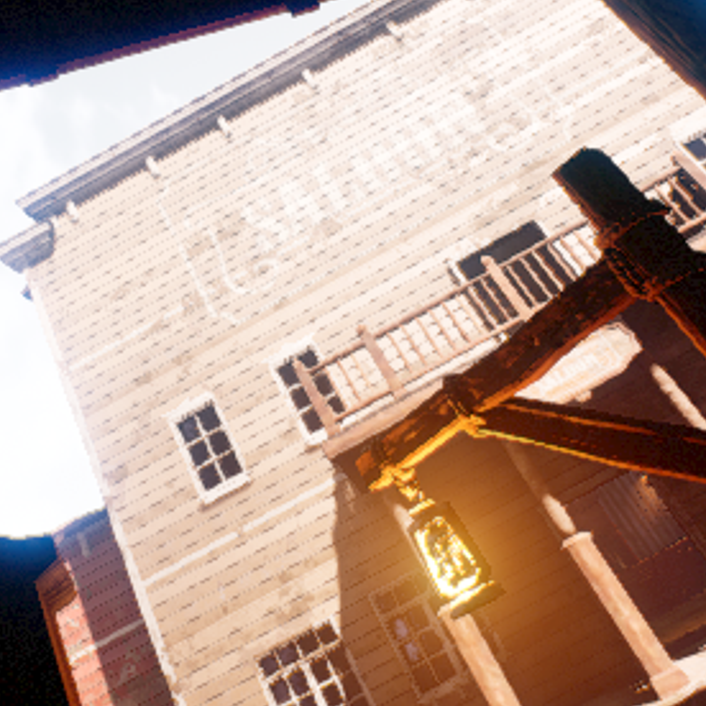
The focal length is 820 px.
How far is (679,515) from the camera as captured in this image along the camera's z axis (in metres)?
13.3

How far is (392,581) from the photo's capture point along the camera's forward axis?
13521mm

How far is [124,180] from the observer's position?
16.1 m

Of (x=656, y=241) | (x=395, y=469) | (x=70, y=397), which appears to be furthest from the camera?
(x=70, y=397)

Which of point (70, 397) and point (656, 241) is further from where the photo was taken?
point (70, 397)

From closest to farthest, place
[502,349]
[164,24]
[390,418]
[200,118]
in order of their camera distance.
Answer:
[164,24], [502,349], [390,418], [200,118]

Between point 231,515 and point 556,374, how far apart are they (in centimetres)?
603

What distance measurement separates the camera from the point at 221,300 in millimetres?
15133

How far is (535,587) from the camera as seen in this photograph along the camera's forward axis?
526 inches

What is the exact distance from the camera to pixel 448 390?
342cm

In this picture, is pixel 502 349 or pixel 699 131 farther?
pixel 699 131

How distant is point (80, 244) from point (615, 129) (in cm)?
1029

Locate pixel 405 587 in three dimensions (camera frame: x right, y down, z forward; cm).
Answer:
(64, 337, 1369)

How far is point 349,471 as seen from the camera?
476 inches

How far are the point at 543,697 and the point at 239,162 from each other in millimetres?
9968

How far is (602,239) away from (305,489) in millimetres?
11529

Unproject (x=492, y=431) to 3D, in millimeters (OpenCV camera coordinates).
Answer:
(514, 269, 3497)

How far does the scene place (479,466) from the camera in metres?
13.9

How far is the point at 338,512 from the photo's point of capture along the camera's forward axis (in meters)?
13.9

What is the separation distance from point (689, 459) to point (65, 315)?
14107 millimetres

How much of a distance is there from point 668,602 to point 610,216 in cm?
1956

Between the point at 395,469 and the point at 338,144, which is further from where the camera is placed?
the point at 338,144

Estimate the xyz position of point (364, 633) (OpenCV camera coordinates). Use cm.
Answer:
(2, 397, 1340)
